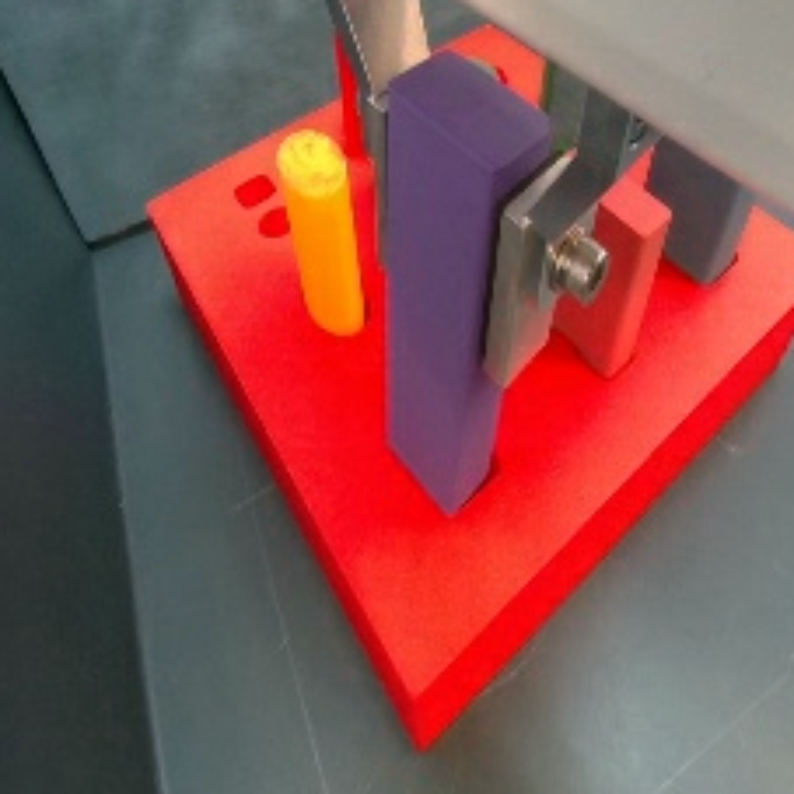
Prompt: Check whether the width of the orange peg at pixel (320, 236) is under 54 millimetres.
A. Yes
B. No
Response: A. Yes

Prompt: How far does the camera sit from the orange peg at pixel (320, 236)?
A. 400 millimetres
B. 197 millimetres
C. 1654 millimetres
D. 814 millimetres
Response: B. 197 millimetres

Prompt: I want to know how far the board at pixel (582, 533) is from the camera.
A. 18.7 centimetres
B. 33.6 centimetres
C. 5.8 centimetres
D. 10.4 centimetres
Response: A. 18.7 centimetres

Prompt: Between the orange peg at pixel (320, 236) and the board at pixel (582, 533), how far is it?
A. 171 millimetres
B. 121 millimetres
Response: B. 121 millimetres

